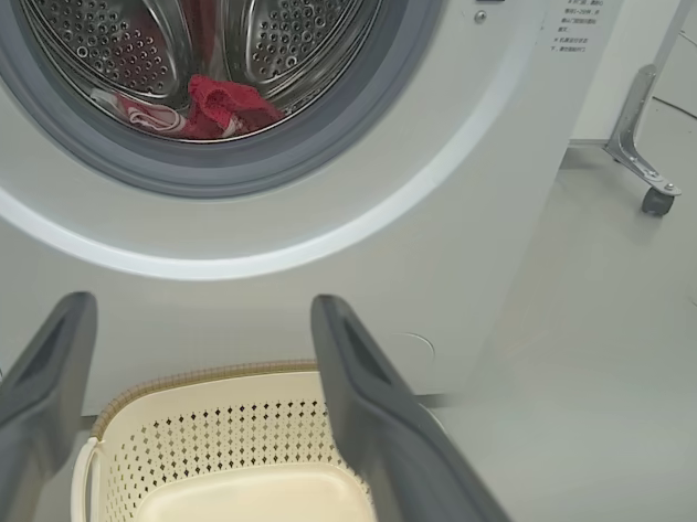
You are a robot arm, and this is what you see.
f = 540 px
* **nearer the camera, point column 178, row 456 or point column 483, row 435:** point column 178, row 456
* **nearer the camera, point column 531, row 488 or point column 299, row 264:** point column 299, row 264
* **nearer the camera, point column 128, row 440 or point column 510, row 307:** point column 128, row 440
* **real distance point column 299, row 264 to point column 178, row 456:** 221 millimeters
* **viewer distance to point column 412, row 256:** 501 millimeters
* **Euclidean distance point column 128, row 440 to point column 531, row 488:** 410 millimeters
